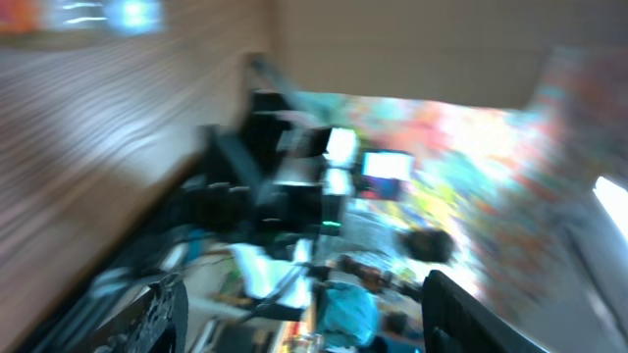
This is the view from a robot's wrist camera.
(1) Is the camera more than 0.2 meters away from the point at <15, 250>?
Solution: yes
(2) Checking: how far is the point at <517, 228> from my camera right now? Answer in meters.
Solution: 2.41 meters.
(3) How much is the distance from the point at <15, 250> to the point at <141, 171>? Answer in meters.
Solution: Close to 0.17 meters.
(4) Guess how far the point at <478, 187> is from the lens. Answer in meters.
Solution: Estimated at 2.29 meters.
